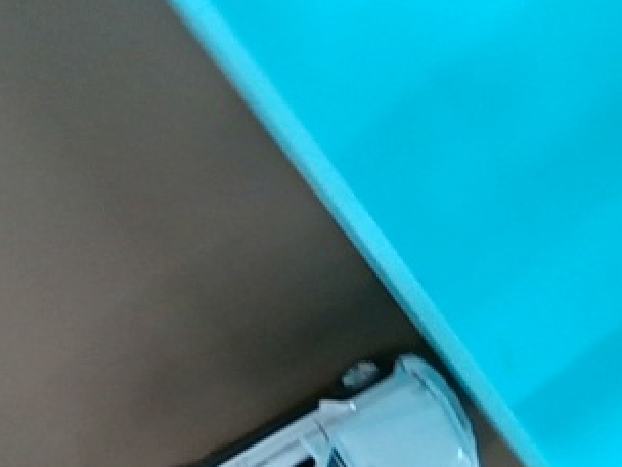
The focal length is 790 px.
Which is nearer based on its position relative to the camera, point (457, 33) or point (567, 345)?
point (457, 33)

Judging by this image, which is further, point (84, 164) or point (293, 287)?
point (293, 287)

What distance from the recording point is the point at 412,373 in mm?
257

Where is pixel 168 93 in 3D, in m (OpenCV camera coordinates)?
(-0.044, -0.042, 0.245)

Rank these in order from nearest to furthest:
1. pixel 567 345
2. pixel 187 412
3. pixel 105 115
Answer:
pixel 105 115 → pixel 187 412 → pixel 567 345

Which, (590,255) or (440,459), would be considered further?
(590,255)

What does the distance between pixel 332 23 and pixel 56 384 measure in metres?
0.144

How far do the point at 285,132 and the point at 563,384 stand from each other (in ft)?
0.502

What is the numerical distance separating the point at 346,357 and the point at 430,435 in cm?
3.9

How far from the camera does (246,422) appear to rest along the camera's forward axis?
26.8cm

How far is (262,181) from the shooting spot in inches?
10.05

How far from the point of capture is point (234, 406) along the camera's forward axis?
0.266 metres

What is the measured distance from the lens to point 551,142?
27.4 cm

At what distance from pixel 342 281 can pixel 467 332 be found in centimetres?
4.8

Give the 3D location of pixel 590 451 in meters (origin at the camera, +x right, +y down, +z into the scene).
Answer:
(0.087, 0.068, 0.251)

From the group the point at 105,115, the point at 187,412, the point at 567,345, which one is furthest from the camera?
the point at 567,345

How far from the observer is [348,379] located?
266 mm

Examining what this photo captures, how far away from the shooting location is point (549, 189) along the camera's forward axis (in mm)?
276

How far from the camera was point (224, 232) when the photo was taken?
0.255 meters

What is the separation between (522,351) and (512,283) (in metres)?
0.025

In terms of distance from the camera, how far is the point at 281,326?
0.265 meters

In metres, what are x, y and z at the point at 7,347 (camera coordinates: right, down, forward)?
(-0.099, 0.036, 0.246)

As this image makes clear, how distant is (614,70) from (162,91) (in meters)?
0.146
